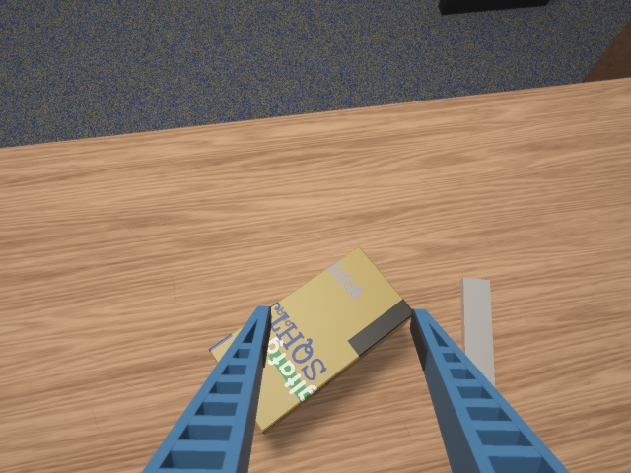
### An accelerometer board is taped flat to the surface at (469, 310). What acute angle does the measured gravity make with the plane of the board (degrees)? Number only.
88

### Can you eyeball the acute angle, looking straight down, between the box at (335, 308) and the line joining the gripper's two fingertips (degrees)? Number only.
38

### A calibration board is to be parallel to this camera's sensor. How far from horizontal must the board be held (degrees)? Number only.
25

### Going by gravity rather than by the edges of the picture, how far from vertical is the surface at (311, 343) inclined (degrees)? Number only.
90

